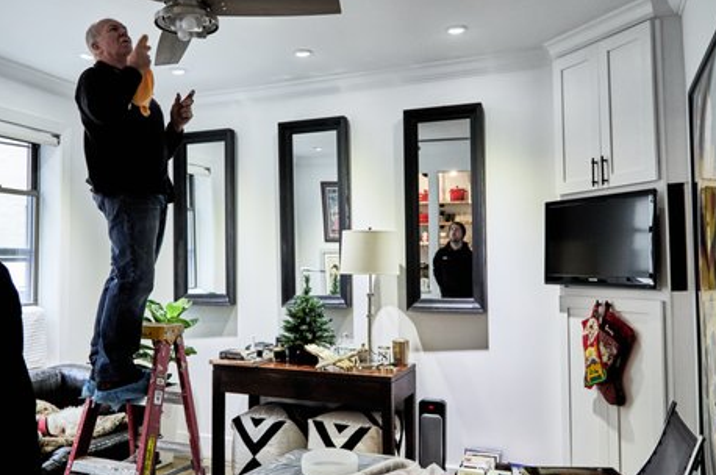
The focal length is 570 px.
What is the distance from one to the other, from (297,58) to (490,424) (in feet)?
8.76

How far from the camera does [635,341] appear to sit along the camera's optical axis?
303 cm

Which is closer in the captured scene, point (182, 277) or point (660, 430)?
point (660, 430)

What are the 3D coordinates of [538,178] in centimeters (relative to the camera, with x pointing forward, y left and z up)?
(366, -114, 37)

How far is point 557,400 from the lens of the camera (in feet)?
11.6

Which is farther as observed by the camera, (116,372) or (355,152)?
(355,152)

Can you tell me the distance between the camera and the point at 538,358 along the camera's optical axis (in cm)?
362

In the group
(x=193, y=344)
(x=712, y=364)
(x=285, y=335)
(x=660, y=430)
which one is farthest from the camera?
(x=193, y=344)

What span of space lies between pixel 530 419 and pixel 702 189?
207 centimetres

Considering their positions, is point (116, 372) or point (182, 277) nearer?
point (116, 372)

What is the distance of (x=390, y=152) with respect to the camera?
3967 mm

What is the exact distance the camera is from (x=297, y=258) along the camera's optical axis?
4.16 metres

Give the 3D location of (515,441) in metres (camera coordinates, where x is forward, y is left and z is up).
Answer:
(3.64, -0.99, -1.29)

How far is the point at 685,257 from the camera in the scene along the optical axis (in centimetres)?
283

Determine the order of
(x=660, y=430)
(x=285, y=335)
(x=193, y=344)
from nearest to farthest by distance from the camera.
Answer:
1. (x=660, y=430)
2. (x=285, y=335)
3. (x=193, y=344)

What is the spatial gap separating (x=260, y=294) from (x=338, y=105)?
59.9 inches

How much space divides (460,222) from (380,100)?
1029mm

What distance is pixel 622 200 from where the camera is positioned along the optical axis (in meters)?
3.04

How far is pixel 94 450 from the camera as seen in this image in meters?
3.05

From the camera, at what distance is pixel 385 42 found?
11.3 feet

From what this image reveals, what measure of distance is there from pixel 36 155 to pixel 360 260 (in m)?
2.53

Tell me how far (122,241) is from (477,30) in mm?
2322

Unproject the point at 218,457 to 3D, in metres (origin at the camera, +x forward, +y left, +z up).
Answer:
(3.59, 0.90, -1.40)
